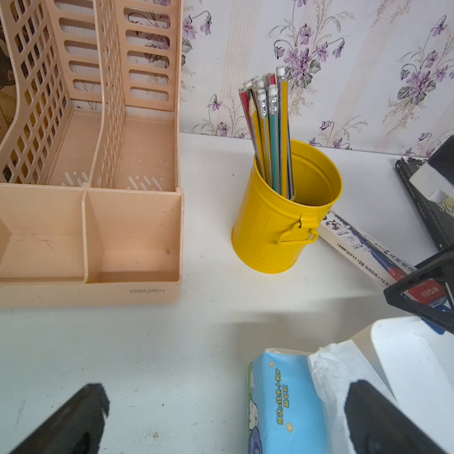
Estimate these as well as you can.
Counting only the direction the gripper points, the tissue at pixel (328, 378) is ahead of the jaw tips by 7.0 centimeters.
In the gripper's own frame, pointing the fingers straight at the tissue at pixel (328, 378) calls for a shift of 7.2 centimeters right and 8.3 centimeters down.
